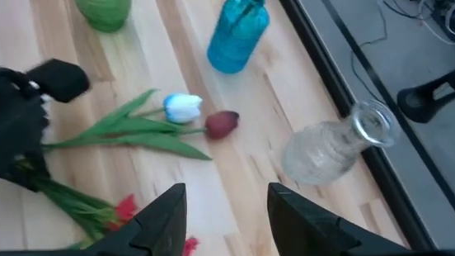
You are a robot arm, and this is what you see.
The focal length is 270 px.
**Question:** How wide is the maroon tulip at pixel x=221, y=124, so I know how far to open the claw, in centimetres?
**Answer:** about 4.1 centimetres

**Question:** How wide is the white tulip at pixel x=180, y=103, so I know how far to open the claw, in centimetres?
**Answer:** about 4.5 centimetres

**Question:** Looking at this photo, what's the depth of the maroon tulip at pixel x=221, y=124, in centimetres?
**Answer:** about 33.5 centimetres

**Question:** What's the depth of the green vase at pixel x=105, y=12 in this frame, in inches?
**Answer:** about 13.3 inches

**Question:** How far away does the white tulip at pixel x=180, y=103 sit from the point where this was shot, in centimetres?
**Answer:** about 32.1 centimetres

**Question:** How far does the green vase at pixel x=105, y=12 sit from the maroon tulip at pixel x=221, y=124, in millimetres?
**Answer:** about 205 millimetres

